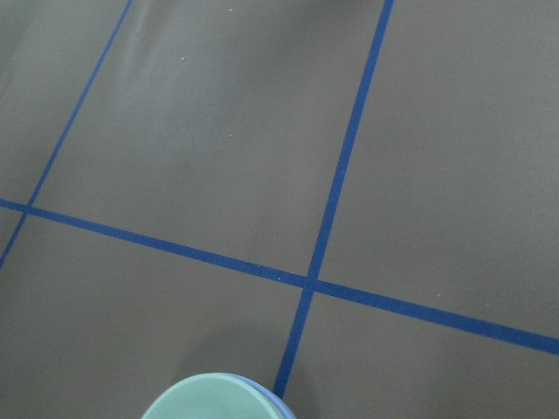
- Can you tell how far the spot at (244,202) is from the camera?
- About 15 inches
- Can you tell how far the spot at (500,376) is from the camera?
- About 10 inches
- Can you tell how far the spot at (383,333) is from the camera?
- About 12 inches
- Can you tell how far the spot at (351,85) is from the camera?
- About 15 inches
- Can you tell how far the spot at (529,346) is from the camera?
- About 10 inches
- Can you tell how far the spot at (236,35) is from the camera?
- About 19 inches
